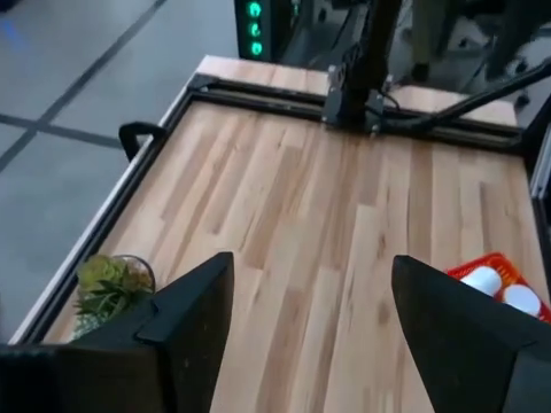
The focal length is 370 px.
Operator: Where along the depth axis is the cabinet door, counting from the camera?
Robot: No cabinet door visible
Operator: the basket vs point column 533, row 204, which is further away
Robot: Point column 533, row 204
